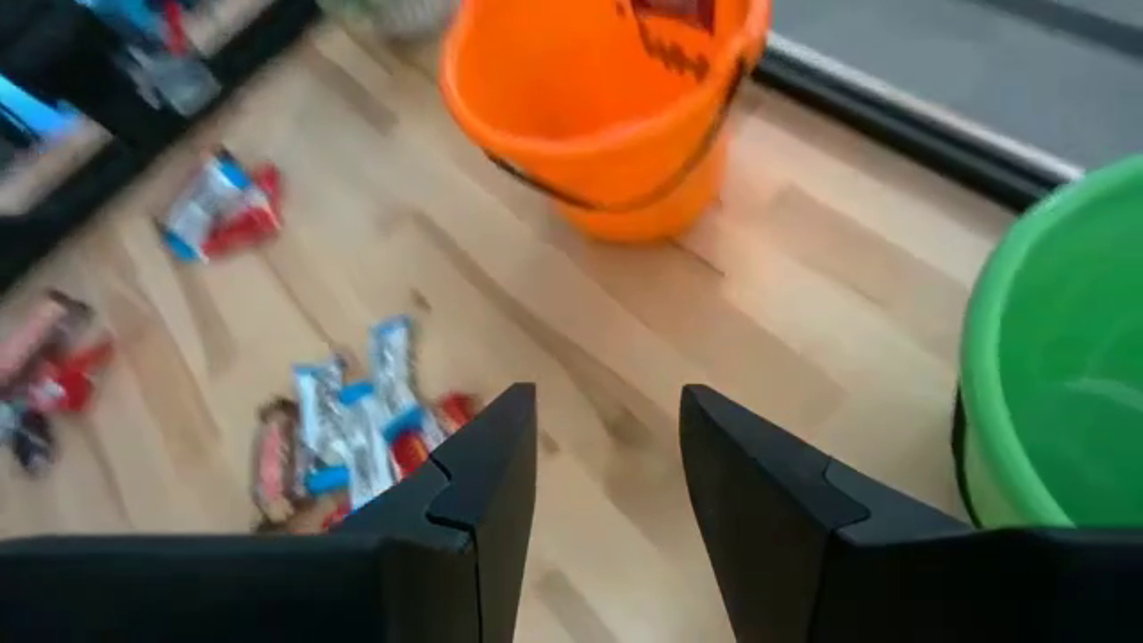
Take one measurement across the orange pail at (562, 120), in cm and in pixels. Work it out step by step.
True size ~ 12.6 cm
Edge pixels: (458, 120), (724, 120)
Size in the image = 724 - 458 = 266 px
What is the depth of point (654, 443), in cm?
32.8
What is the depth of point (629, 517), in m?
0.32
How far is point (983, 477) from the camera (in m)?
0.18
